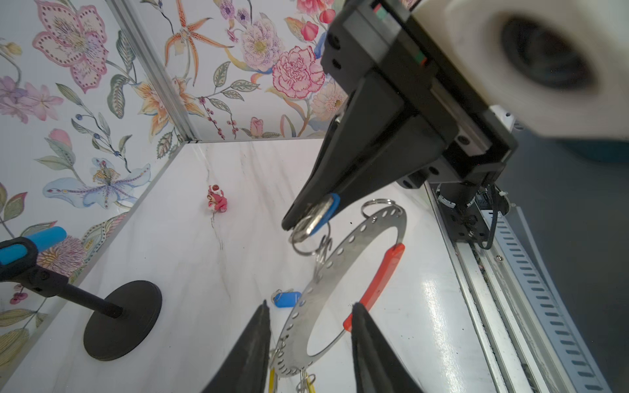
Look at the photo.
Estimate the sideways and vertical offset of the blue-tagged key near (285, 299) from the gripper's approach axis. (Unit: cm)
It's 4 cm to the left and 23 cm down in the gripper's frame.
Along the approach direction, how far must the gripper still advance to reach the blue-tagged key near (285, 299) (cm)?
20 cm.
